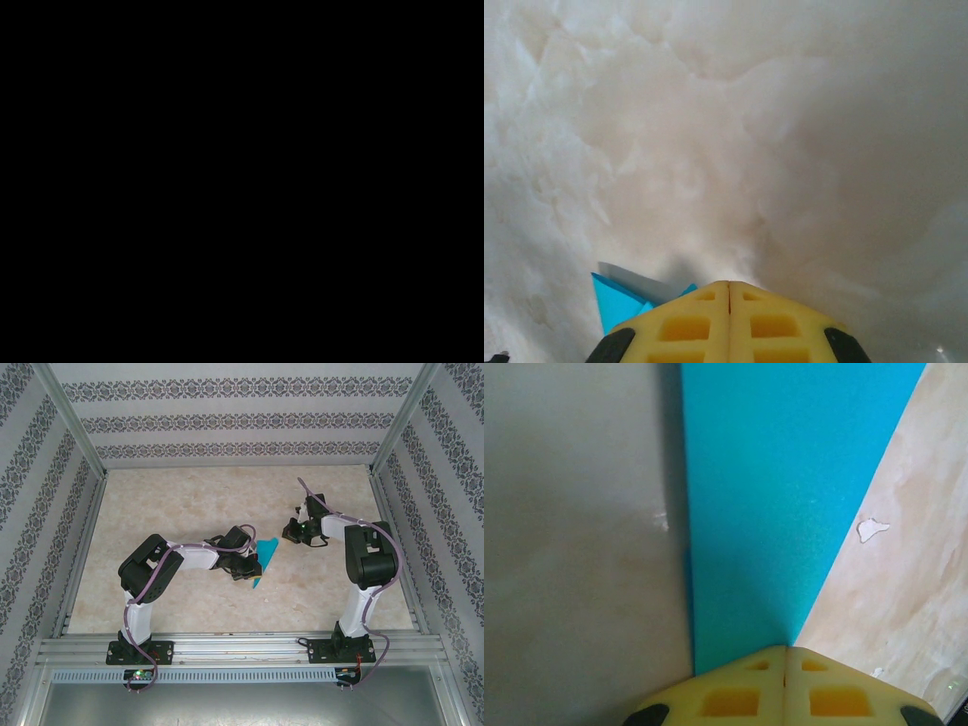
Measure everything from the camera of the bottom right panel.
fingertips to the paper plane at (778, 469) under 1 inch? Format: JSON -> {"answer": false}
